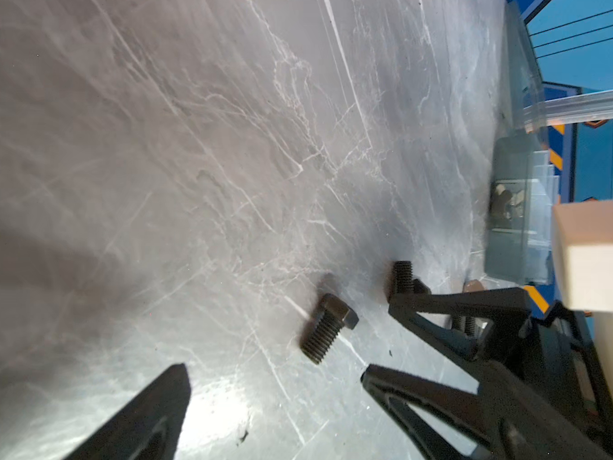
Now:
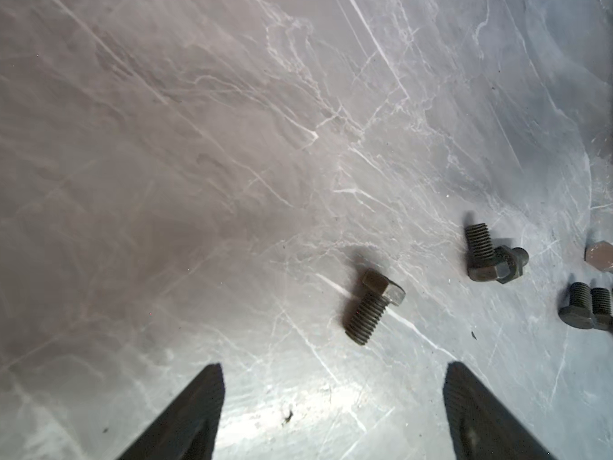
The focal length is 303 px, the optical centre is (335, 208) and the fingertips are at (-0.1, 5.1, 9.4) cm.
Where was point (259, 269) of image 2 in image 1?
[238, 290]
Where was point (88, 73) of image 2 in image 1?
[100, 65]
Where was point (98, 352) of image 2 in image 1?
[60, 378]
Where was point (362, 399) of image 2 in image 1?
[305, 414]
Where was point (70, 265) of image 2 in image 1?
[45, 275]
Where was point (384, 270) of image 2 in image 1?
[338, 296]
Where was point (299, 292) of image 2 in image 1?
[269, 314]
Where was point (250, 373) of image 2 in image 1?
[216, 395]
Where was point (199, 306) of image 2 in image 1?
[177, 327]
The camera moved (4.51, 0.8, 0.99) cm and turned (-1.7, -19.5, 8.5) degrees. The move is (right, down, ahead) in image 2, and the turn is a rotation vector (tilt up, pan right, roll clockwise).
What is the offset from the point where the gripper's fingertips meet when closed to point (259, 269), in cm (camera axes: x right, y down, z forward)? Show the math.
Same point in image 1: (238, 290)
Lens distortion: small
Without the rotation = (238, 290) rotated by (1.7, 19.5, -8.5) degrees = (356, 283)
Shift in x = 356 - 259 = 97 px
Pixels from centre = 356 - 335 = 21 px
Depth = (focal length * move right - pixels from centre * move ahead) / shift = (303 * 4.51 - 21 * 0.99) / 97 = (1366.53 - 20.79) / 97 = 1345.74 / 97 = 13.9 cm
Right of the camera ≈ -3.5 cm
Down from the camera ≈ 2.6 cm
From the fingertips = (right, down, depth) - fingertips = (-3.5, 2.6, 13.9) - (-0.1, 5.1, 9.4) = (-3.4, -2.5, 4.5) cm
Between the fingers? no
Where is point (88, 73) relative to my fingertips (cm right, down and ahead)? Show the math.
Same point in image 1: (100, 65)
Lens distortion: small
Without the rotation = (100, 65) rotated by (1.7, 19.5, -8.5) degrees = (218, 104)
Shift in x = 218 - 88 = 130 px
Pixels from centre = 218 - 335 = -117 px
Depth = (focal length * move right - pixels from centre * move ahead) / shift = (303 * 4.51 - (-117) * 0.99) / 130 = (1366.53 - (-115.83)) / 130 = 1482.36 / 130 = 11.4 cm
Right of the camera ≈ -9.3 cm
Down from the camera ≈ -4.8 cm
From the fingertips = (right, down, depth) - fingertips = (-9.3, -4.8, 11.4) - (-0.1, 5.1, 9.4) = (-9.2, -9.9, 2.0) cm
Between the fingers? no
